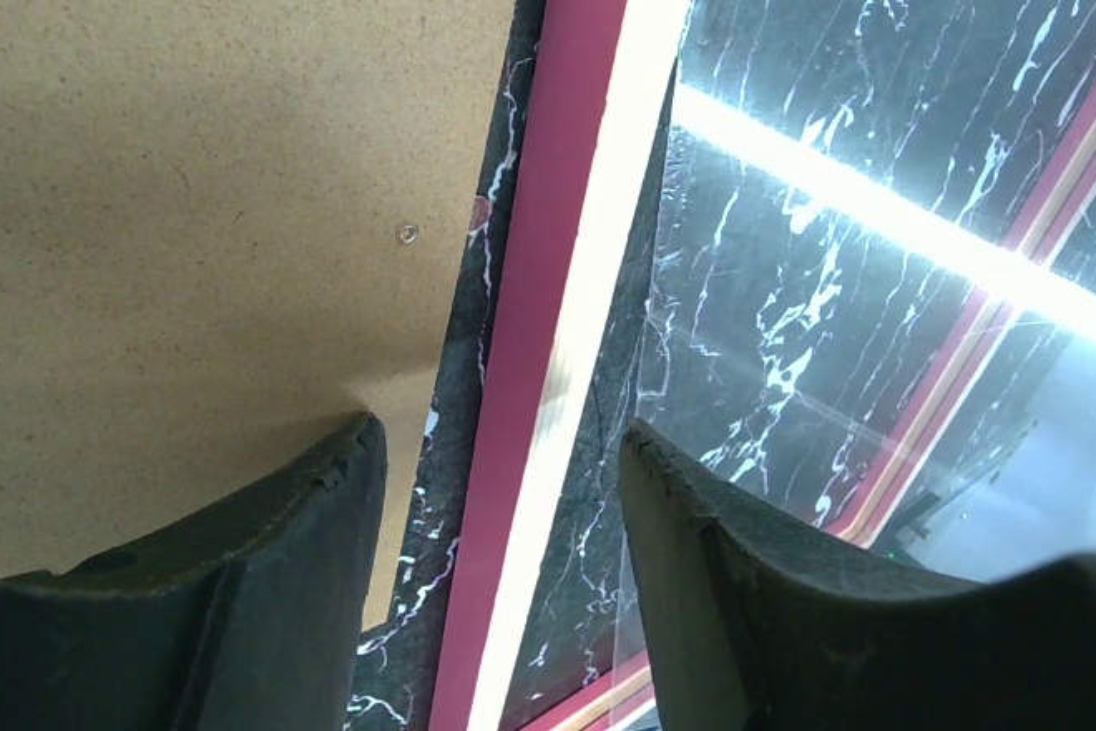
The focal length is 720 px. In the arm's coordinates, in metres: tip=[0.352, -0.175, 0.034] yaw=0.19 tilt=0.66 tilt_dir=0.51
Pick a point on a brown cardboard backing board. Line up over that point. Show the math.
Brown cardboard backing board: pixel (148, 123)
Spot straight below the gripper: (449, 375)
Offset right in the image ≈ -0.045 m
Offset up in the image ≈ 0.071 m
Image right, in the arm's axes = (cos(yaw), sin(yaw)) = (cos(0.19), sin(0.19)) = (0.982, 0.189)
Image up, in the arm's axes = (-sin(yaw), cos(yaw)) = (-0.189, 0.982)
Move = offset right × image right + offset up × image up = -0.045 × (0.982, 0.189) + 0.071 × (-0.189, 0.982) = (-0.058, 0.061) m
Goal = tip + move = (0.352, -0.175) + (-0.058, 0.061) = (0.294, -0.114) m
Distance to move = √((-0.058)² + 0.061²) = 0.084 m
Lined up before the move (within 0.02 m)? 0.084 ≥ 0.02, so no
